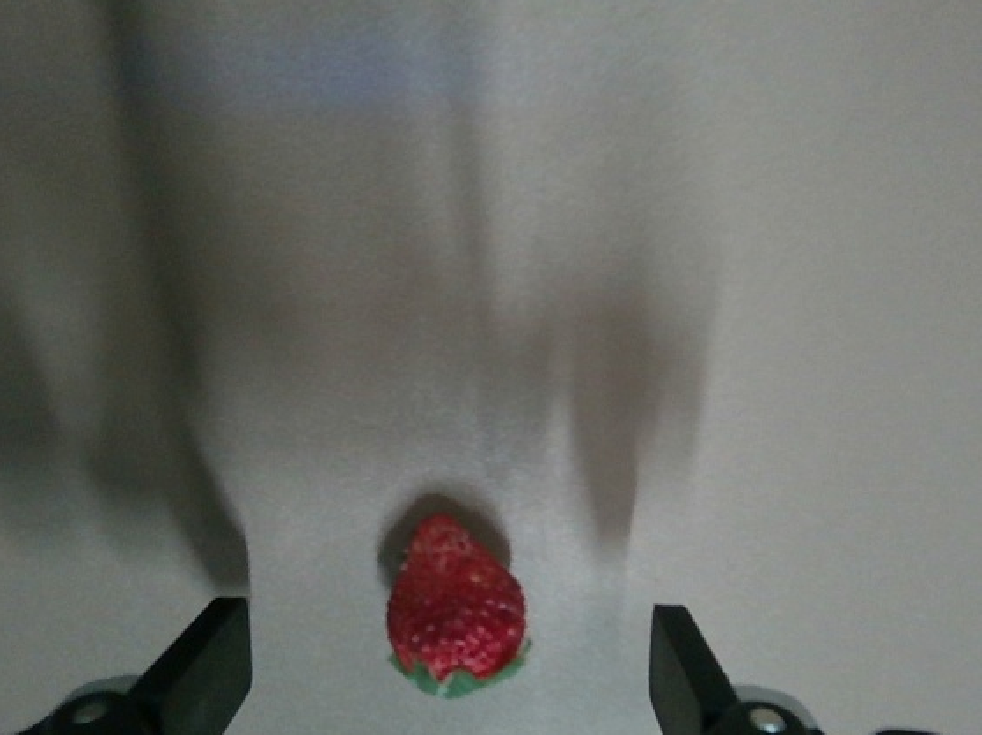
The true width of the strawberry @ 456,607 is 2.8 cm.
